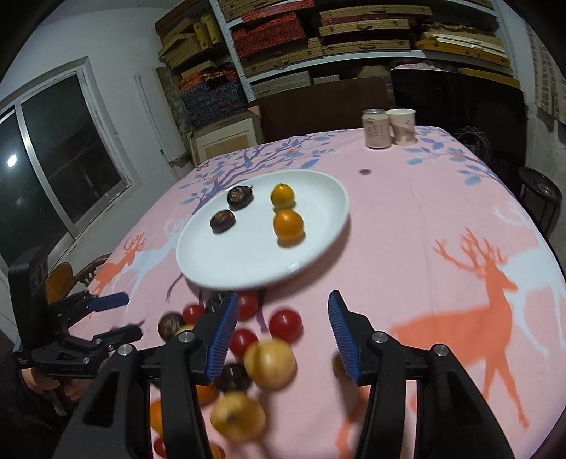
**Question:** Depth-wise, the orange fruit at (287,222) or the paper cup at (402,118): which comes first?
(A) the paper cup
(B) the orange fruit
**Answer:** B

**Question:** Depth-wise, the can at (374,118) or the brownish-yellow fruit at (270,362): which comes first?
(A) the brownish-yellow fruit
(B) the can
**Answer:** A

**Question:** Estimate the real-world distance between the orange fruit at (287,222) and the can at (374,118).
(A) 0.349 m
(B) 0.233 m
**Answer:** A

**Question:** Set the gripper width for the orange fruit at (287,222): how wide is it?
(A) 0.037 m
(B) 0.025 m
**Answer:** A

